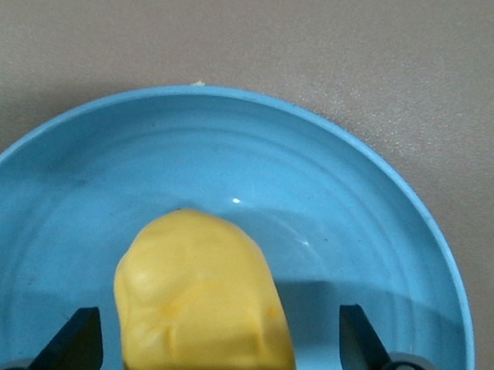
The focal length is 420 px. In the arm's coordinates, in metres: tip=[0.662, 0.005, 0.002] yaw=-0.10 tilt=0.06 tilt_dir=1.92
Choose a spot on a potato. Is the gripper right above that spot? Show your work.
Potato: pixel (202, 321)
Going straight down, the gripper lands at: (220, 317)
Error right in the picture ≈ 0.000 m
Error up in the picture ≈ 0.021 m
Picture right, in the arm's axes = (cos(yaw), sin(yaw)) = (cos(-0.10), sin(-0.10)) = (0.995, -0.100)
Picture up, in the arm's axes = (-sin(yaw), cos(yaw)) = (0.100, 0.995)
Move = error right · picture right + error up · picture up = 0.000 · (0.995, -0.100) + 0.021 · (0.100, 0.995) = (0.002, 0.021) m
New position = tip + move = (0.662, 0.005) + (0.002, 0.021) = (0.664, 0.026) m
Length of the move = √(0.002² + 0.021²) = 0.021 m
Lined up (within 0.02 m)? 0.021 ≥ 0.02, so no
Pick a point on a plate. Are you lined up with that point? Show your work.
Plate: pixel (59, 185)
Going straight down, the gripper lands at: (220, 317)
Error right in the picture ≈ -0.057 m
Error up in the picture ≈ 0.054 m
Picture right, in the arm's axes = (cos(yaw), sin(yaw)) = (cos(-0.10), sin(-0.10)) = (0.995, -0.100)
Picture up, in the arm's axes = (-sin(yaw), cos(yaw)) = (0.100, 0.995)
Move = error right · picture right + error up · picture up = -0.057 · (0.995, -0.100) + 0.054 · (0.100, 0.995) = (-0.051, 0.059) m
New position = tip + move = (0.662, 0.005) + (-0.051, 0.059) = (0.611, 0.064) m
Length of the move = √((-0.051)² + 0.059²) = 0.078 m
Lined up (within 0.02 m)? 0.078 ≥ 0.02, so no
